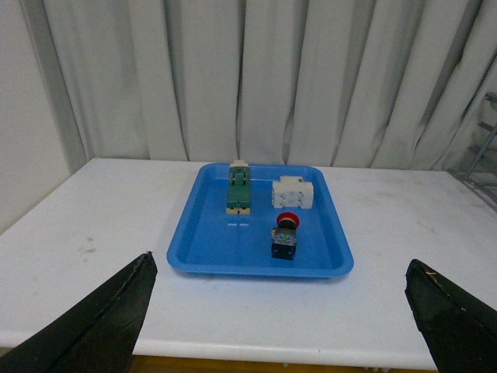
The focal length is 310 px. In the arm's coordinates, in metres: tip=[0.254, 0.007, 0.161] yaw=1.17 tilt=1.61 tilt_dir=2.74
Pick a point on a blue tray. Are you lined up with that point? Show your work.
Blue tray: at (214, 242)
Going straight down, the gripper lands: below the picture
Gap right in the picture ~ -0.055 m
Gap up in the picture ~ 0.325 m
Picture right, in the arm's axes = (cos(yaw), sin(yaw)) = (cos(1.17), sin(1.17)) = (0.390, 0.921)
Picture up, in the arm's axes = (-sin(yaw), cos(yaw)) = (-0.921, 0.390)
Move = gap right * picture right + gap up * picture up = -0.055 * (0.390, 0.921) + 0.325 * (-0.921, 0.390) = (-0.321, 0.076) m
Goal = tip + move = (0.254, 0.007) + (-0.321, 0.076) = (-0.067, 0.083) m
Length of the move = sqrt((-0.321)**2 + 0.076**2) = 0.330 m
Lined up (within 0.02 m)? 0.330 >= 0.02, so no
